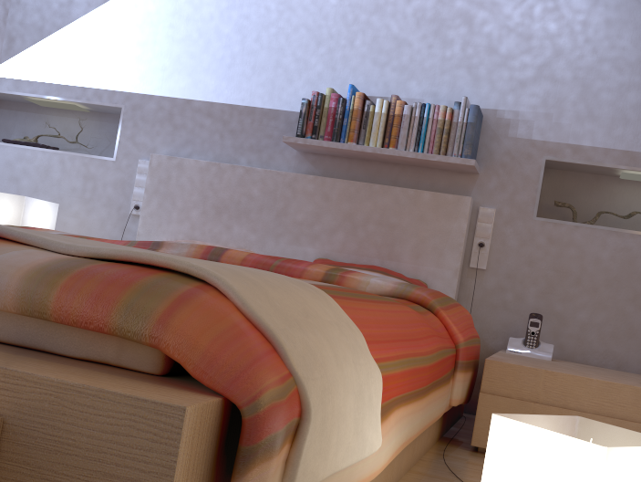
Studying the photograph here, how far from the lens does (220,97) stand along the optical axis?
13.8 ft

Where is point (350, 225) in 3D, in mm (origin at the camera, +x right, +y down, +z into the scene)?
(144, -75, 3841)

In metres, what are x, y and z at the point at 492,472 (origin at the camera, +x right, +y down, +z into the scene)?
(0.29, 0.39, 1.33)

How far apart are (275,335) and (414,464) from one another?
154 centimetres

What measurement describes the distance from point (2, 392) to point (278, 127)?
3.29 metres

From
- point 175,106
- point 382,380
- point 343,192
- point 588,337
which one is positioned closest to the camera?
point 382,380

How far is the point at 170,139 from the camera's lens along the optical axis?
4270mm

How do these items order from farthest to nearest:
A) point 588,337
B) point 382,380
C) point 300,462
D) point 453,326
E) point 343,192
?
point 343,192 → point 588,337 → point 453,326 → point 382,380 → point 300,462

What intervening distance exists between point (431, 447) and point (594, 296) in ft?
4.25

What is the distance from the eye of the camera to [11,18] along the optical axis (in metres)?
4.62

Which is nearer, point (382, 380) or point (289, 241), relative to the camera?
point (382, 380)

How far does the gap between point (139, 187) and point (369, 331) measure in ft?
9.57

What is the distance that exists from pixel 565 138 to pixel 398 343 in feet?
7.45

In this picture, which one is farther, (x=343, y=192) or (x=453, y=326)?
(x=343, y=192)

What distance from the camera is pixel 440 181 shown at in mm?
3840

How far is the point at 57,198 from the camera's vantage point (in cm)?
443

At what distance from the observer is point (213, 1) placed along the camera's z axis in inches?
168

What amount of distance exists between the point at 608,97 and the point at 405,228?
43.4 inches

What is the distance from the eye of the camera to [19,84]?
15.0 ft

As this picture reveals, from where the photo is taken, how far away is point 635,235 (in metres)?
3.56

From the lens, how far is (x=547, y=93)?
12.2 feet

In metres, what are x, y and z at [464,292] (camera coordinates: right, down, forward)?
(0.68, 0.24, 3.76)
